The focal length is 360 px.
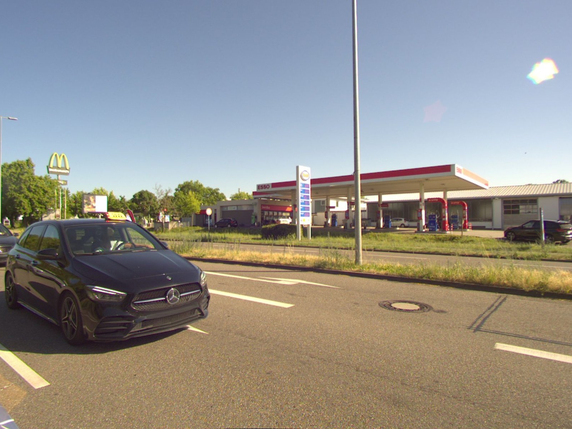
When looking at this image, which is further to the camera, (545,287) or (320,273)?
(320,273)

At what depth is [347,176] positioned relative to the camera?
125 ft

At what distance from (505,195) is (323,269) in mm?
49736

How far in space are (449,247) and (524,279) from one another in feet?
57.1

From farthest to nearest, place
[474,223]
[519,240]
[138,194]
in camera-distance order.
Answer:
[138,194] > [474,223] > [519,240]

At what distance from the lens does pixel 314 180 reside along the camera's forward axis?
133ft

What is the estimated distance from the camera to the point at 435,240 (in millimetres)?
29331

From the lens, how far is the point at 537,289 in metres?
7.15

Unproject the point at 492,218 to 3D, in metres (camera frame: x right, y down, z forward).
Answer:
(27.99, 0.48, 50.79)

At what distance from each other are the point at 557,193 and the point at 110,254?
180 feet

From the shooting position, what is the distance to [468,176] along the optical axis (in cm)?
3560

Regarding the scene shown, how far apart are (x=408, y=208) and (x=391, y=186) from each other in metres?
18.5

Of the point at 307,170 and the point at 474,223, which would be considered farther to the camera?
the point at 474,223

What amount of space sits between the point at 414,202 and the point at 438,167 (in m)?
25.1

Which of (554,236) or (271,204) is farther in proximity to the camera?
(271,204)

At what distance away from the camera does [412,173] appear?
34.0 metres

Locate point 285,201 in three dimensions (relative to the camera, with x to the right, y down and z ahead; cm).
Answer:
(-22, -223, 6144)

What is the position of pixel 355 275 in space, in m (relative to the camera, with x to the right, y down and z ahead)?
(1.76, 1.52, 9.27)

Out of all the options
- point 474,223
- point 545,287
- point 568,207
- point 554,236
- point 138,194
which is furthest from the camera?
point 138,194

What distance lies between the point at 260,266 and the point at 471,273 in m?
5.68

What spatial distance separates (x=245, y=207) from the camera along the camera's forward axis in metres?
56.3

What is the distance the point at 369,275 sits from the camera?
9059 mm

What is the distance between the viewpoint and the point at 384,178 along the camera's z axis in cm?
3558
